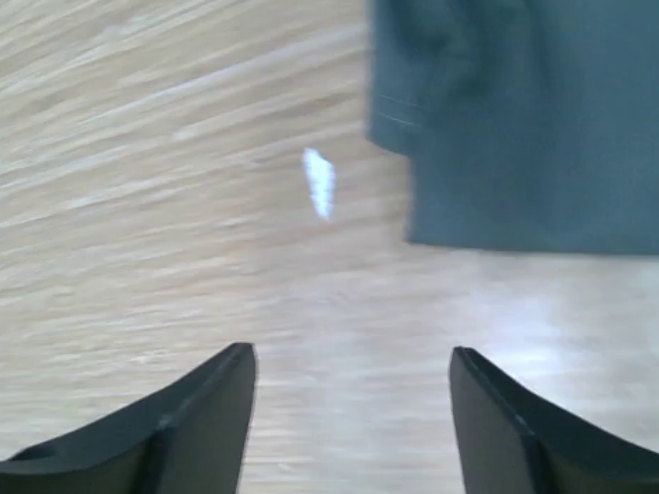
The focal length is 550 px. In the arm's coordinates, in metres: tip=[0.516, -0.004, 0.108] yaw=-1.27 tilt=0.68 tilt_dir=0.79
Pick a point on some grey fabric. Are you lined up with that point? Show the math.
Grey fabric: at (597, 100)
Spot straight below the gripper: (429, 278)
Gap right in the image ≈ 0.056 m
Gap up in the image ≈ 0.069 m
Image right, in the arm's axes = (cos(yaw), sin(yaw)) = (cos(-1.27), sin(-1.27)) = (0.296, -0.955)
Image up, in the arm's axes = (-sin(yaw), cos(yaw)) = (0.955, 0.296)
Move = gap right × image right + gap up × image up = 0.056 × (0.296, -0.955) + 0.069 × (0.955, 0.296) = (0.082, -0.033) m
Target = tip + move = (0.516, -0.004) + (0.082, -0.033) = (0.598, -0.037) m
Distance to move = √(0.082² + (-0.033)²) = 0.088 m
Lined up (within 0.02 m)? 0.088 ≥ 0.02, so no
